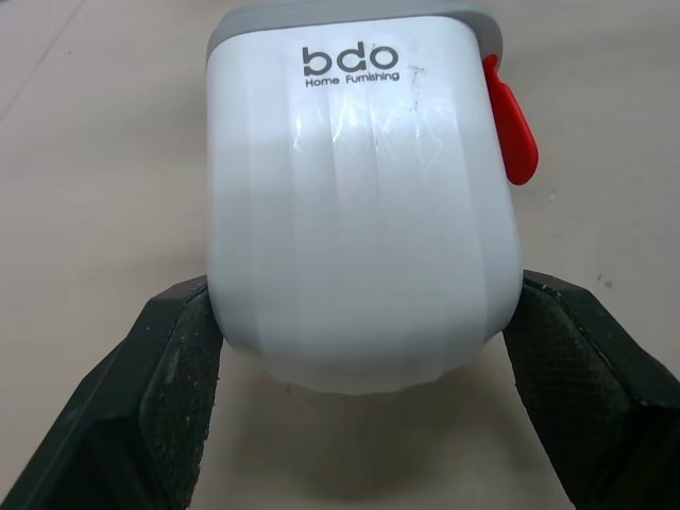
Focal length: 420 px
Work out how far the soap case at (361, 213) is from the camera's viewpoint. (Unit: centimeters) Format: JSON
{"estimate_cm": 7.5}

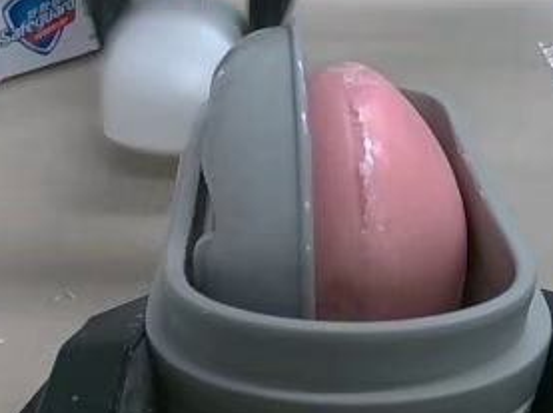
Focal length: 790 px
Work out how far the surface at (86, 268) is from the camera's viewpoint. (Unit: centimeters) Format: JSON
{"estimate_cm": 20.9}

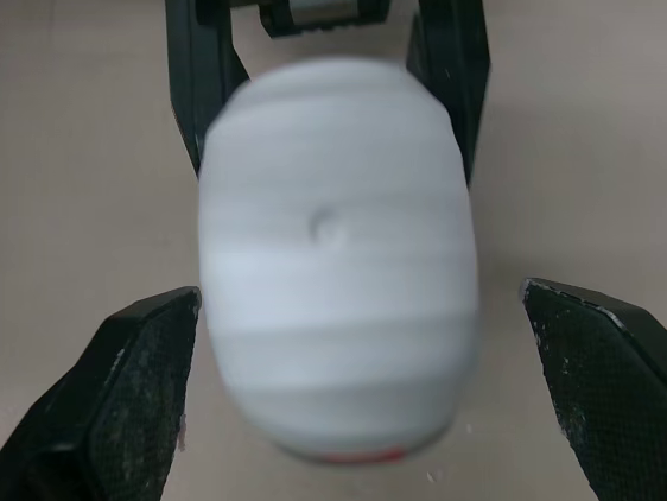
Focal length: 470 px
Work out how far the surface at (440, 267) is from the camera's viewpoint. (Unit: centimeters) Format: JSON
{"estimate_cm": 7.3}

